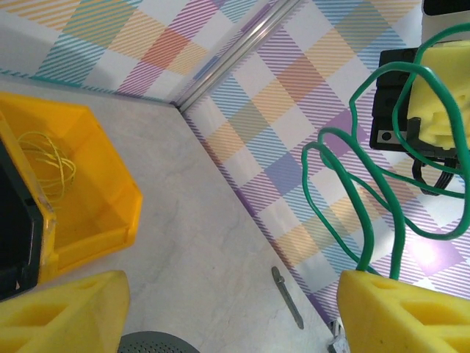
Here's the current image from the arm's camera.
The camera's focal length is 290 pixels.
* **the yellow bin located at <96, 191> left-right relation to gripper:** left
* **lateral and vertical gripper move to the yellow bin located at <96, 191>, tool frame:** left by 0.169 m; down by 0.102 m
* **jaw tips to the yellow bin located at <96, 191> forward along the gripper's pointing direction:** 0.250 m
